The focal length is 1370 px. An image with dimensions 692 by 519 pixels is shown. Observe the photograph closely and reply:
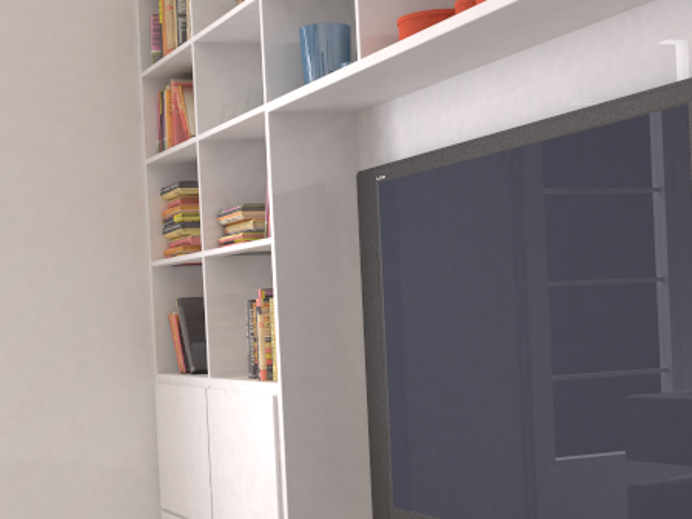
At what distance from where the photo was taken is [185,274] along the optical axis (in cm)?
525

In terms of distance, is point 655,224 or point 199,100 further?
point 199,100

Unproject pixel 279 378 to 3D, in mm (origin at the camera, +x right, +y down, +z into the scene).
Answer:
(-193, 346, 3959)

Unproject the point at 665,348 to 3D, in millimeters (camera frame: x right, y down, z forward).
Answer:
(609, 171, 2610)

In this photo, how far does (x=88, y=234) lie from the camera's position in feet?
16.8

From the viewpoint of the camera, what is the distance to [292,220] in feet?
13.1

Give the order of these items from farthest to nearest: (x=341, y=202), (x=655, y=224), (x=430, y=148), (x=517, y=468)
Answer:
(x=341, y=202)
(x=430, y=148)
(x=517, y=468)
(x=655, y=224)

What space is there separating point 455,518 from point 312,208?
1.07 metres

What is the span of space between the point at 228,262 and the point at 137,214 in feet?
2.37

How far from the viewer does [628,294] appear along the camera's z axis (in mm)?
2717

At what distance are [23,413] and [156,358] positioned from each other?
537 millimetres

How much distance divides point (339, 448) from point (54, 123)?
1849mm

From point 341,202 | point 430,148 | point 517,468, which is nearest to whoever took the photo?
point 517,468

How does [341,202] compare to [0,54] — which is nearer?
[341,202]

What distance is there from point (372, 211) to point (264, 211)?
68cm

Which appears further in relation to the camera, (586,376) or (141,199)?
(141,199)

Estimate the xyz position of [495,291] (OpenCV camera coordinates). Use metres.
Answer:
(0.35, 0.08, 3.20)

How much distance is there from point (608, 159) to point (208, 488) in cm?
228

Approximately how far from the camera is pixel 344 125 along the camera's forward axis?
13.4ft

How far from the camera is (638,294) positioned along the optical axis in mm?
2684

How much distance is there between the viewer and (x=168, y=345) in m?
5.20

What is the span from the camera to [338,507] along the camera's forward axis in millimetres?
3995

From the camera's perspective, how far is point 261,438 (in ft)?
13.4
